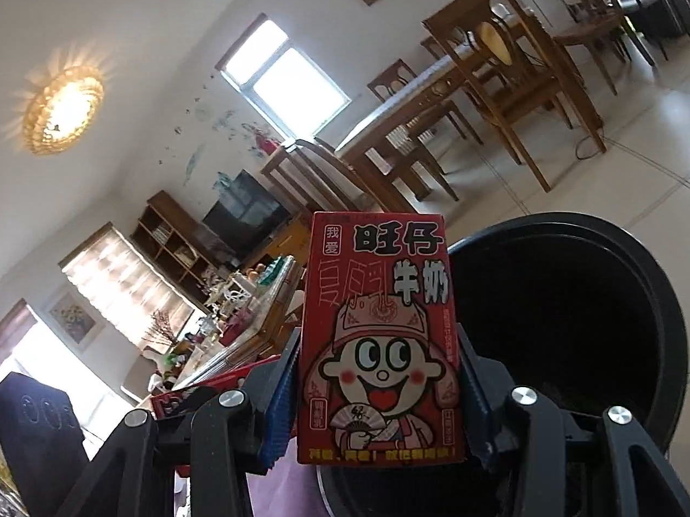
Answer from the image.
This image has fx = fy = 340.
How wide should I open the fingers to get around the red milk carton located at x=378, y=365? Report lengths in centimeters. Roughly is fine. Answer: approx. 5 centimeters
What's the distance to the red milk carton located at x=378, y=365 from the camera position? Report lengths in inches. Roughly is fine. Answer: approx. 4 inches
